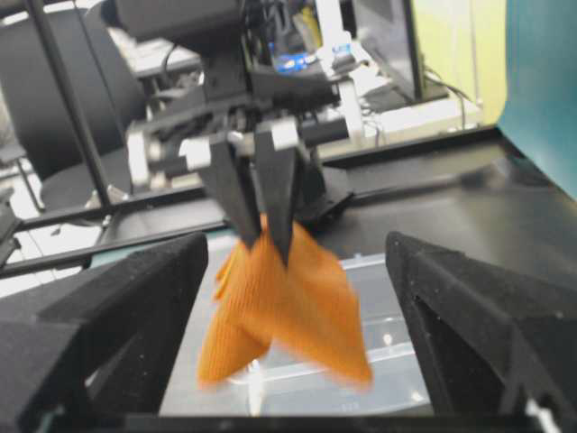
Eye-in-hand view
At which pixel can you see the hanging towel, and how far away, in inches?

(288, 311), 9.8 inches

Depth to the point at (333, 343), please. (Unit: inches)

9.9

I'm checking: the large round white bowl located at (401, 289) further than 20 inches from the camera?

large round white bowl not visible

